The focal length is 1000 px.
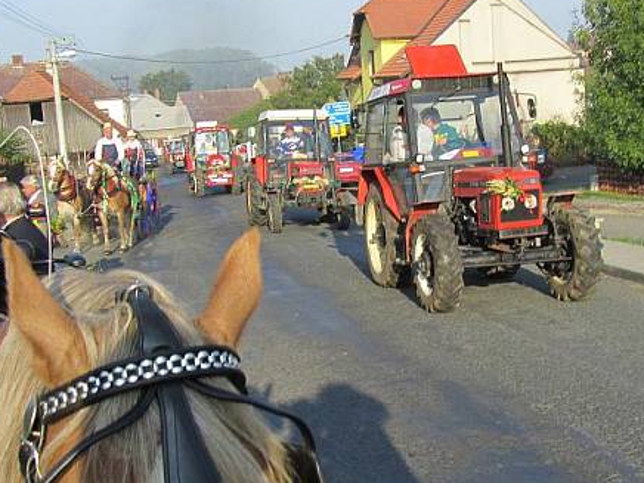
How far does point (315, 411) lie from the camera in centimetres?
767

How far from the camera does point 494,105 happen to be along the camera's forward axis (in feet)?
43.5

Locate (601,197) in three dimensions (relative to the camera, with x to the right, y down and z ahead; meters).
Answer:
(6.92, -1.10, 24.61)

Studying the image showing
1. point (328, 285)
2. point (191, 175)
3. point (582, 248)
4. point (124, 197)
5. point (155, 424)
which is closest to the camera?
point (155, 424)

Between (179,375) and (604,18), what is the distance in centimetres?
2301

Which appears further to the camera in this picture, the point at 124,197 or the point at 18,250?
the point at 124,197

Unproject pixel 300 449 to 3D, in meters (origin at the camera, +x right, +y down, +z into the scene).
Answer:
(-0.05, 0.45, 2.18)

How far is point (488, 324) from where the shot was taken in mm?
10781

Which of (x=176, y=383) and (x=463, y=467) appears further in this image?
(x=463, y=467)

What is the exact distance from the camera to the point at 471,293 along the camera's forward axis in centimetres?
1281

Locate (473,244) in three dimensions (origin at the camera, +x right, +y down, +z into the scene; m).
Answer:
(1.91, 0.04, 12.61)

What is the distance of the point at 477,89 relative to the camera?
1324cm

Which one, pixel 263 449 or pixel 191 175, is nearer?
pixel 263 449

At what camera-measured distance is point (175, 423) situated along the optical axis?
180 centimetres

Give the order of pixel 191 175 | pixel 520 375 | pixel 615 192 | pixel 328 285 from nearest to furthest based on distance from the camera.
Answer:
pixel 520 375
pixel 328 285
pixel 615 192
pixel 191 175

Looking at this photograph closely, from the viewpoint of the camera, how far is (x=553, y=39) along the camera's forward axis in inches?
1998

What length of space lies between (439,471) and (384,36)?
4980cm

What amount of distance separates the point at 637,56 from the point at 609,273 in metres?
10.0

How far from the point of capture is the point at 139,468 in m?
1.77

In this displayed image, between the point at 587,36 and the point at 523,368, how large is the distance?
660 inches

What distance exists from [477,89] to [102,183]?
1037 centimetres

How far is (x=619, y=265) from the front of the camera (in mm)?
13675

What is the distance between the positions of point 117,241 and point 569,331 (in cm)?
1443
